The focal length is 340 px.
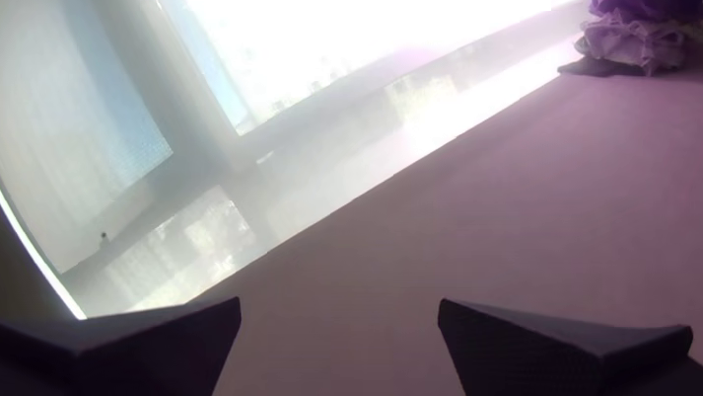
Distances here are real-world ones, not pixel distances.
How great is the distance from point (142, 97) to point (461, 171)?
0.603 metres

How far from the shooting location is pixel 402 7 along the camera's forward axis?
0.646m

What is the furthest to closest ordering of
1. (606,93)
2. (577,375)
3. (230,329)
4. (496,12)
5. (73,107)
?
1. (496,12)
2. (73,107)
3. (606,93)
4. (230,329)
5. (577,375)

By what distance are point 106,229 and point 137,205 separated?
10.2 centimetres

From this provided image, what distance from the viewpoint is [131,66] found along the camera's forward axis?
54.9 cm

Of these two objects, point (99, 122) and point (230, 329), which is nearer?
point (230, 329)

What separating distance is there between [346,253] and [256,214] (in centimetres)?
33.9

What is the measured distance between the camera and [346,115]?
675mm

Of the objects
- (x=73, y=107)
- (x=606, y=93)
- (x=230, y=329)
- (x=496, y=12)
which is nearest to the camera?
(x=230, y=329)

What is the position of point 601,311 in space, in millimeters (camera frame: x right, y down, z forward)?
(163, 69, 167)

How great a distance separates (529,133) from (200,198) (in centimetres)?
60.6

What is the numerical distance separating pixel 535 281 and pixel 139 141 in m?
0.696

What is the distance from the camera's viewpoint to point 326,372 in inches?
9.57

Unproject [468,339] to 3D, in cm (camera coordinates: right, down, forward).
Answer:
(3.3, 3.9, 8.6)

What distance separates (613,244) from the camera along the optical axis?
20.4cm

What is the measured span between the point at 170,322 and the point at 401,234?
0.328 metres

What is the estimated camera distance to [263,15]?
59.1 centimetres

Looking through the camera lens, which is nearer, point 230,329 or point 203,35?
point 230,329

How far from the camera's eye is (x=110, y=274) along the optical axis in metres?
0.627

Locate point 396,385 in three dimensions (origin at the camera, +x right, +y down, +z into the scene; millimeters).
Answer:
(32, 126, 204)

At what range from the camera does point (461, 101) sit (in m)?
0.726

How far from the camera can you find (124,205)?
0.605m

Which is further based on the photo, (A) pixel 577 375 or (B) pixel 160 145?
(B) pixel 160 145
